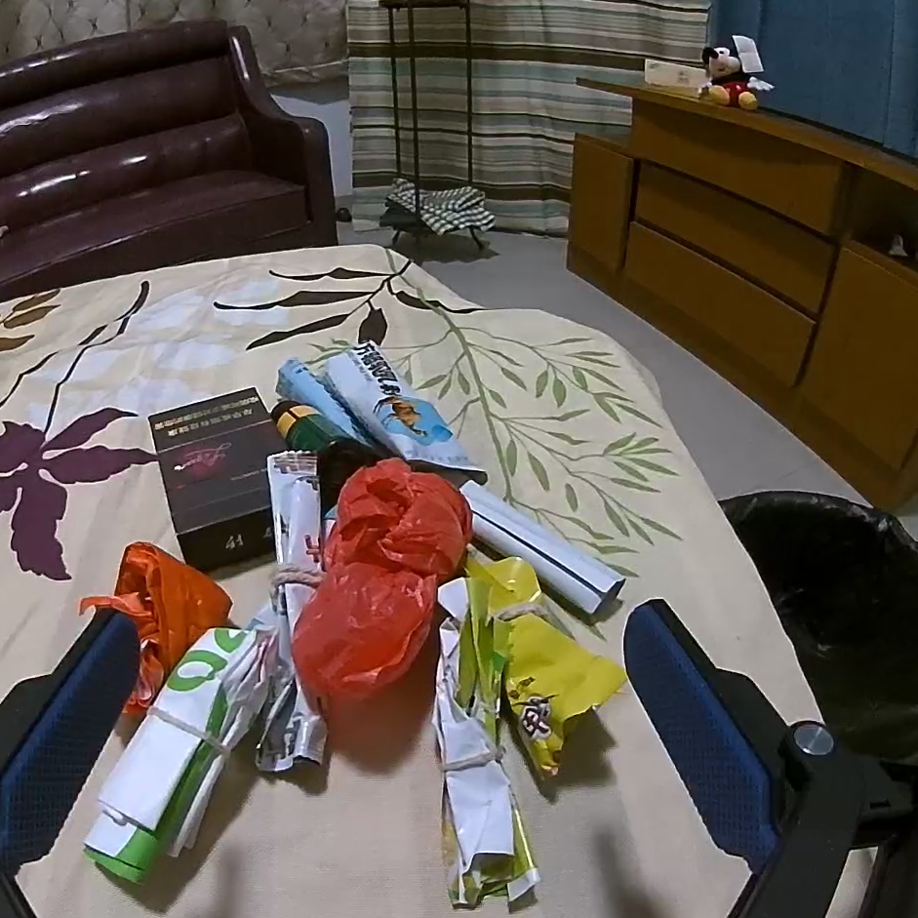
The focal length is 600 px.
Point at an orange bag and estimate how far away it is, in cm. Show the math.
Location: (400, 538)
Opposite edges: (324, 565), (433, 602)
Size in pixels = sqrt((433 - 324)^2 + (602 - 565)^2) = 115 px
Real size: about 3.5 cm
Distance from the camera = focal length * real size / size in pixels = 600 * 3.5 / 115 = 18.3 cm
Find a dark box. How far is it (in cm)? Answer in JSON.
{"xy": [216, 446], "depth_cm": 25.0}
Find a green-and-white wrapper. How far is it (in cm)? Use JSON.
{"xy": [156, 793], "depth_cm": 12.8}
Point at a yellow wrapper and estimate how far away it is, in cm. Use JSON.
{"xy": [557, 679], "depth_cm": 15.5}
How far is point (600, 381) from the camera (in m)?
0.310
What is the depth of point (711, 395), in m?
1.338
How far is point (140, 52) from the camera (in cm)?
173.8
